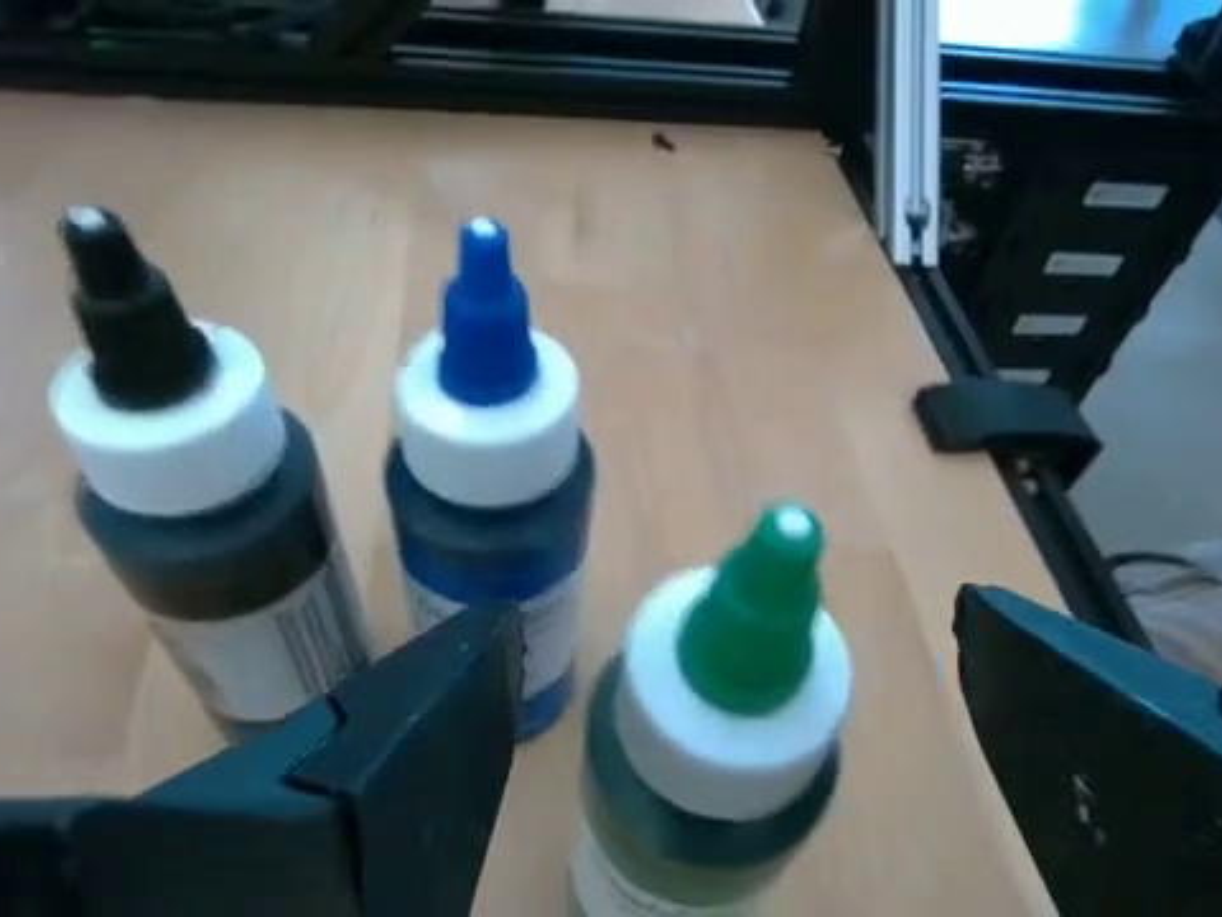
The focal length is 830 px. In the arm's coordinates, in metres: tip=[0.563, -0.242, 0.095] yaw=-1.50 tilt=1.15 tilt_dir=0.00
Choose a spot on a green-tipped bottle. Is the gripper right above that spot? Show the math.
Green-tipped bottle: at (729, 689)
Going straight down, the gripper lands at: (651, 846)
Gap right in the image ≈ -0.004 m
Gap up in the image ≈ -0.019 m, after correcting for the viewing angle (in raw pixels, the point is above the landing spot)
Image right, in the arm's axes = (cos(yaw), sin(yaw)) = (cos(-1.50), sin(-1.50)) = (0.071, -0.997)
Image up, in the arm's axes = (-sin(yaw), cos(yaw)) = (0.997, 0.071)
Move = gap right × image right + gap up × image up = -0.004 × (0.071, -0.997) + (-0.019) × (0.997, 0.071) = (-0.019, 0.003) m
Goal = tip + move = (0.563, -0.242) + (-0.019, 0.003) = (0.544, -0.239) m
Length of the move = √((-0.019)² + 0.003²) = 0.019 m
Lined up (within 0.02 m)? 0.019 < 0.02, so yes
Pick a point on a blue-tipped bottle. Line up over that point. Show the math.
Blue-tipped bottle: at (492, 434)
Going straight down, the gripper lands at: (651, 846)
Gap right in the image ≈ -0.035 m
Gap up in the image ≈ 0.020 m
Image right, in the arm's axes = (cos(yaw), sin(yaw)) = (cos(-1.50), sin(-1.50)) = (0.071, -0.997)
Image up, in the arm's axes = (-sin(yaw), cos(yaw)) = (0.997, 0.071)
Move = gap right × image right + gap up × image up = -0.035 × (0.071, -0.997) + 0.020 × (0.997, 0.071) = (0.017, 0.036) m
Goal = tip + move = (0.563, -0.242) + (0.017, 0.036) = (0.580, -0.206) m
Length of the move = √(0.017² + 0.036²) = 0.040 m
Lined up before moving (within 0.02 m)? 0.040 ≥ 0.02, so no
